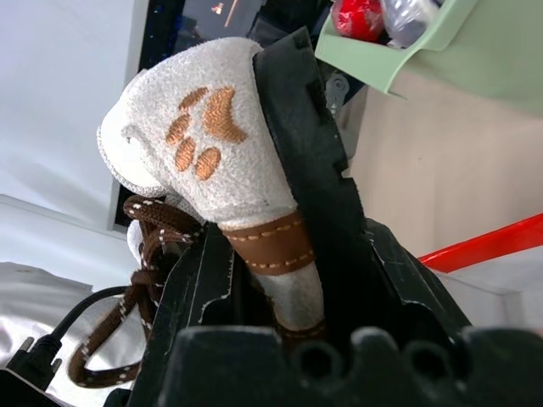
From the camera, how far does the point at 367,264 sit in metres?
0.064

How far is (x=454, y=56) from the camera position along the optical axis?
225 mm

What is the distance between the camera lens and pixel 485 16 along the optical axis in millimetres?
208

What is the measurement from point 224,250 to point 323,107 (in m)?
0.034

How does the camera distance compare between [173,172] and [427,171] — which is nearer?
[173,172]

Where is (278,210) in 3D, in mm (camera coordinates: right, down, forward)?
(2, 1, 59)

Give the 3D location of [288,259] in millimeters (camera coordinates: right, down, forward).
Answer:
(4, 10, 60)

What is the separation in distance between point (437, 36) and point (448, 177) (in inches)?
6.67

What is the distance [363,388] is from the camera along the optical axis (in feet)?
0.171

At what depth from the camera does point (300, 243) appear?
0.061 meters

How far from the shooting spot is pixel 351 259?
6.4 cm

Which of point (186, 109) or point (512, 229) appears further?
point (512, 229)

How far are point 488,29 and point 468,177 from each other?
0.474ft

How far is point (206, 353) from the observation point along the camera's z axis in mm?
55

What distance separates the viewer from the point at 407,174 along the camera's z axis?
405 mm

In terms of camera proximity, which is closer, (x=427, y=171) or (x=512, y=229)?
(x=512, y=229)

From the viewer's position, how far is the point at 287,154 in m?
0.061

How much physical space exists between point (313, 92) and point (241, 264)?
0.035 m

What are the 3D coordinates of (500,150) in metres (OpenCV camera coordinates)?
(0.206, -0.047, 0.294)

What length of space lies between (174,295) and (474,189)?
1.052 feet

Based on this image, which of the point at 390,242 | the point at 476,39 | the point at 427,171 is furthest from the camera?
the point at 427,171

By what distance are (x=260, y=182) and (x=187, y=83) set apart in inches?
0.93

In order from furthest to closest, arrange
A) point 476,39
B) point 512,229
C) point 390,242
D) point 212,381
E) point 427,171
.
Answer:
point 427,171
point 476,39
point 512,229
point 390,242
point 212,381
